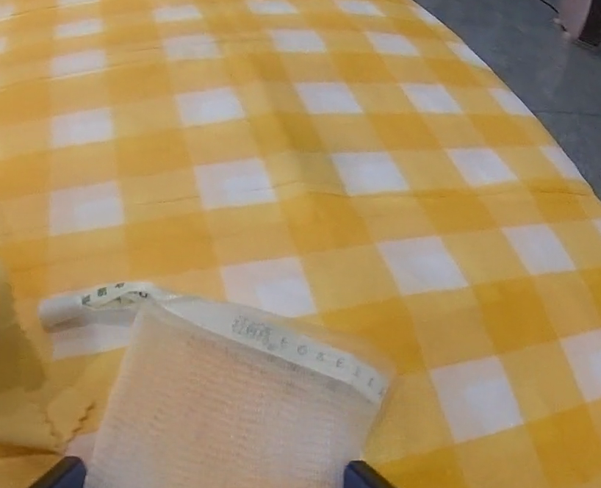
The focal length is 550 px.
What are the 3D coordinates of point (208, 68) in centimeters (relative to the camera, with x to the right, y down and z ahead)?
(-4.7, -9.6, 28.6)

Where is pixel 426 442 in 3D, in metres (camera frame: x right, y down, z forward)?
(0.043, 0.063, 0.168)

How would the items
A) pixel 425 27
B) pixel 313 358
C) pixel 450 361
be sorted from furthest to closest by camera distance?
pixel 425 27
pixel 450 361
pixel 313 358

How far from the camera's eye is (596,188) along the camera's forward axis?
988 millimetres

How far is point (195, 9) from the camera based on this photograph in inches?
13.17

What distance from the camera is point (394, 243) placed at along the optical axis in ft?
0.722

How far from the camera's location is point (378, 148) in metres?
0.259

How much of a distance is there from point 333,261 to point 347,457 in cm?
8.0

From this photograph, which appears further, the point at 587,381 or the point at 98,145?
the point at 98,145

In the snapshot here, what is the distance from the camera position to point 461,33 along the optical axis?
1333 millimetres

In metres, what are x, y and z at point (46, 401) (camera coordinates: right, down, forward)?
(-0.081, 0.049, 0.158)

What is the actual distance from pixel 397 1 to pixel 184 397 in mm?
356

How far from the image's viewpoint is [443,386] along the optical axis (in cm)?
18.1

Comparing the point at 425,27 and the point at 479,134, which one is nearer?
the point at 479,134

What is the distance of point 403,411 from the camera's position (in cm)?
17.4

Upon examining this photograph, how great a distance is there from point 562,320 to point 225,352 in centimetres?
14.2

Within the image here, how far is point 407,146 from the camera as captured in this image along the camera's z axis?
264mm

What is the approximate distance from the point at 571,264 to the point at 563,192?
50 mm

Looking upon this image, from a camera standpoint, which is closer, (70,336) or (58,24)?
(70,336)

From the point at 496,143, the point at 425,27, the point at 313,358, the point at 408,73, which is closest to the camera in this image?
the point at 313,358

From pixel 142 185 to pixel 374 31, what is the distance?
200mm

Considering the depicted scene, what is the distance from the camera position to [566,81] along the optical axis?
1277 mm

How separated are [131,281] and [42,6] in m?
0.259
